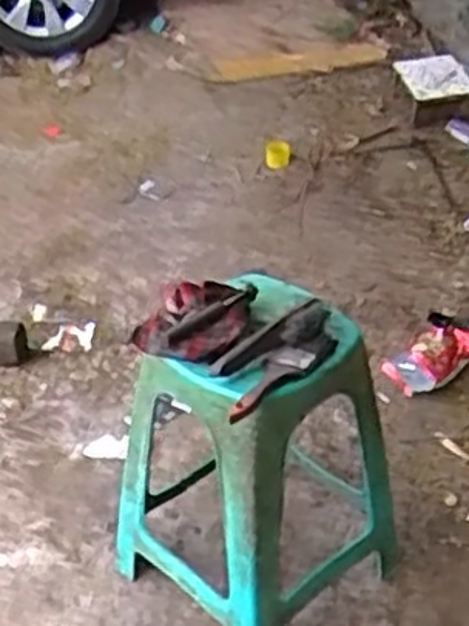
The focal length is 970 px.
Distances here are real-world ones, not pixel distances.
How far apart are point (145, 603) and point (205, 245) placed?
135.5cm

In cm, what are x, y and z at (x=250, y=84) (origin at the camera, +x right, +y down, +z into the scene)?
(4.7, -64.8, 275.6)

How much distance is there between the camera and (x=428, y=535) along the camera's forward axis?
1.571 m

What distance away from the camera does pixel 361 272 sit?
2160 mm

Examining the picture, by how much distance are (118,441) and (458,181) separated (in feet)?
4.024

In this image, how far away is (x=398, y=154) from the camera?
2.569 m

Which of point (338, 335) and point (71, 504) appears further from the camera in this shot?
point (71, 504)

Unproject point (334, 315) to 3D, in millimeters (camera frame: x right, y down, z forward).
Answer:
(135, 3, 1302)

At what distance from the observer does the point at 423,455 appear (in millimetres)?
1711

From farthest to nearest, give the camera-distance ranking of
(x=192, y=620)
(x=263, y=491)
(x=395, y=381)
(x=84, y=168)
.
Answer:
(x=84, y=168), (x=395, y=381), (x=192, y=620), (x=263, y=491)

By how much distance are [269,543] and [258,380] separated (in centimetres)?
22.5

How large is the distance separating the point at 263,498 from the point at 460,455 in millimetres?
593

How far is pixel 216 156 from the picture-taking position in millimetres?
2768

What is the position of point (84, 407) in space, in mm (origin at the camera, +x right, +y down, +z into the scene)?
(-288, 183, 1878)

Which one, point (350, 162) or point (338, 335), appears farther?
point (350, 162)

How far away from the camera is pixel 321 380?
3.953 feet

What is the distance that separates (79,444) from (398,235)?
0.967m

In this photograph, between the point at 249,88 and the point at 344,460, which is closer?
the point at 344,460

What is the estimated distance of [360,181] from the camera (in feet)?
8.539

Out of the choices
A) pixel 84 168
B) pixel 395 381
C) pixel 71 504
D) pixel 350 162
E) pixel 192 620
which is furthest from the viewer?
pixel 84 168

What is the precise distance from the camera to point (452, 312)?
201.3 cm

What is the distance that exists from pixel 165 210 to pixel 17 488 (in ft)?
4.132

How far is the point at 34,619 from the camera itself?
1458mm
